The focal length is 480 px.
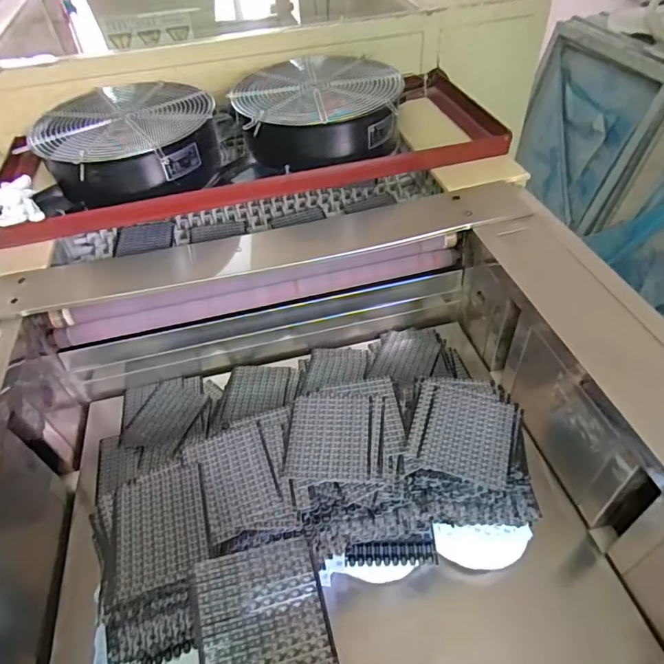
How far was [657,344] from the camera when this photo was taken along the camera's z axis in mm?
592

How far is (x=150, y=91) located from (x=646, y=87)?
1.675 m

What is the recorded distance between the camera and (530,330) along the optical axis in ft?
2.183

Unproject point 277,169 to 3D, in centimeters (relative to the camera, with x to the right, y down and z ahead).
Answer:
(-10.6, -31.6, 92.8)

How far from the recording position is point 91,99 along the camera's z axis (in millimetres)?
883

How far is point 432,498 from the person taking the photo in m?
0.554

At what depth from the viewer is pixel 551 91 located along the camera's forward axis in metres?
2.043

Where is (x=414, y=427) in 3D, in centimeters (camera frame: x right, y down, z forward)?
(10.1, 11.8, 58.4)

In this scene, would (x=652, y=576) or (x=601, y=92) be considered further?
(x=601, y=92)

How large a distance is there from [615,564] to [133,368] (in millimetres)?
773

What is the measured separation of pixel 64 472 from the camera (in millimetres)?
720

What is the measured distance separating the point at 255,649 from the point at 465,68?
1.181 metres

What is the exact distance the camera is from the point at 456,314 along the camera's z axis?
3.026ft

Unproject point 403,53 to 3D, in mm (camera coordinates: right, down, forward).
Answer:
(161, -630, 1077)

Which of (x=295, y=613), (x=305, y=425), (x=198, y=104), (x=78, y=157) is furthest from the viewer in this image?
(x=198, y=104)

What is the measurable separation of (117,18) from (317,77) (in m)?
1.929

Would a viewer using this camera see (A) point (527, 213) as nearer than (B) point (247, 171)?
Yes

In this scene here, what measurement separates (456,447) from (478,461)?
29 mm

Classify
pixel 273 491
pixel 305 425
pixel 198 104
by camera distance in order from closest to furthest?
pixel 273 491, pixel 305 425, pixel 198 104

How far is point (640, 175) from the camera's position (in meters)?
1.661

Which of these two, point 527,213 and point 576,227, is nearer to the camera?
point 527,213

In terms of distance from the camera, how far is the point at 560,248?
0.718 meters

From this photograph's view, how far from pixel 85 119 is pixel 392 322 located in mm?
656
